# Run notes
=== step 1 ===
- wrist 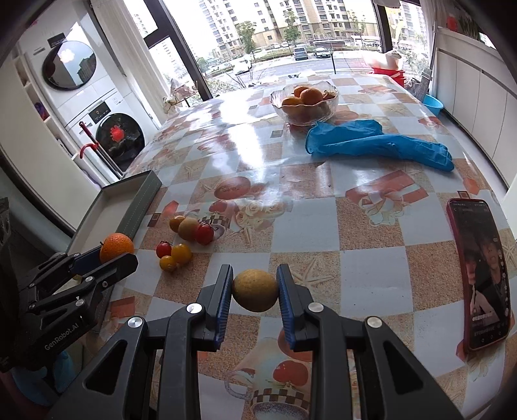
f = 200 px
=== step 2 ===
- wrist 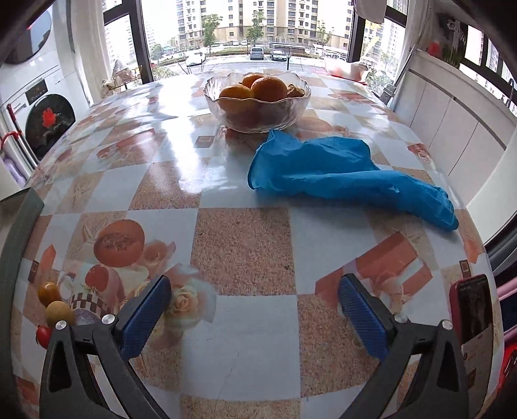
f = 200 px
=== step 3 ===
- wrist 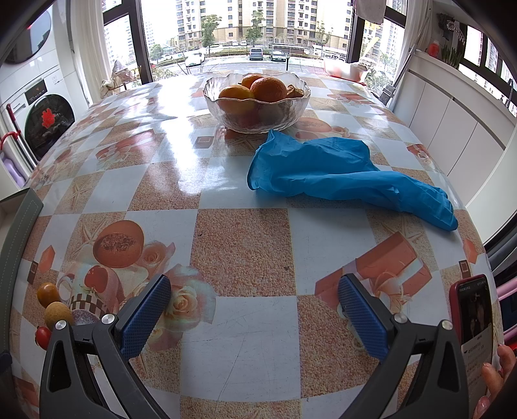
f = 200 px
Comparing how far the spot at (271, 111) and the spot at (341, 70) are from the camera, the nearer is the spot at (271, 111).
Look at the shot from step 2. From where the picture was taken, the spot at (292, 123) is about 20.0 cm away.
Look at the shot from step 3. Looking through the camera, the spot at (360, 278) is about 11.2 cm away.
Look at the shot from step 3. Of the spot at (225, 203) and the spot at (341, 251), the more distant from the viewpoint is the spot at (225, 203).
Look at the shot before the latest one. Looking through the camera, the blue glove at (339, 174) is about 13.3 cm away.
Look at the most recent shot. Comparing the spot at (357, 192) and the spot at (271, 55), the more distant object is the spot at (271, 55).
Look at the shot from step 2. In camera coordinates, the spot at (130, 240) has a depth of 12.9 cm.
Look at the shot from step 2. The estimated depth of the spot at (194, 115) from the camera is 24.0 cm.
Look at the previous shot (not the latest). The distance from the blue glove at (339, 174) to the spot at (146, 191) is 16.0 cm.
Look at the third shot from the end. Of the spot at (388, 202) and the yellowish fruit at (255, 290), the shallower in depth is the yellowish fruit at (255, 290).
